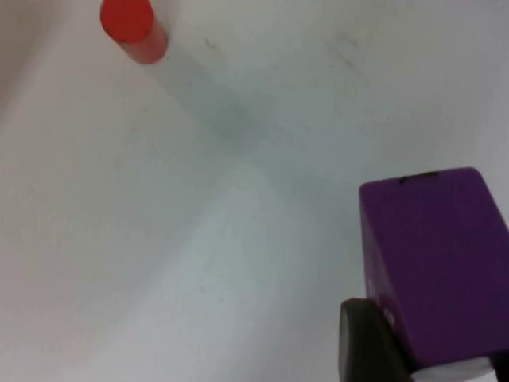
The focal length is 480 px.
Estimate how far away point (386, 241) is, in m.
0.103
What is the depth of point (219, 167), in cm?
33.5
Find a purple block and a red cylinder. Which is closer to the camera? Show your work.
Purple block: at (435, 236), depth ~ 10.1 cm
Red cylinder: at (130, 21), depth ~ 26.7 cm
Depths: 10.1 < 26.7
Answer: purple block
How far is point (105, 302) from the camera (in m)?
0.338
